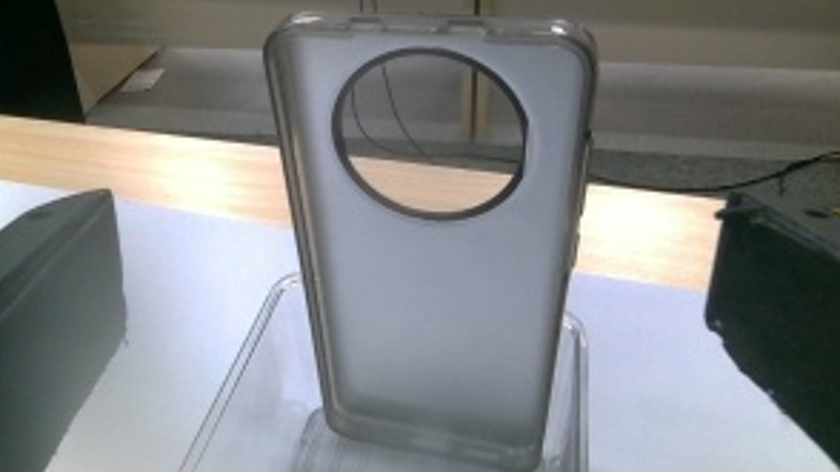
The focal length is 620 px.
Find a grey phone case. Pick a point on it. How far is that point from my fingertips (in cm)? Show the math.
Where the fingertips would meet: pixel (408, 207), depth ~ 11.2 cm
Grey phone case: pixel (432, 287), depth ~ 19.1 cm
Forward = object depth - fingertip depth = 19.1 - 11.2 = 7.9 cm
Right of the fingertips ~ 1.4 cm
Down from the fingertips ~ 2.9 cm
Distance = sqrt(forward**2 + right**2 + down**2) = sqrt(7.9**2 + 1.4**2 + 2.9**2) = 8.5 cm
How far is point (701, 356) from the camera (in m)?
0.26
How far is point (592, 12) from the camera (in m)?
1.33
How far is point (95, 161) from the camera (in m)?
0.46
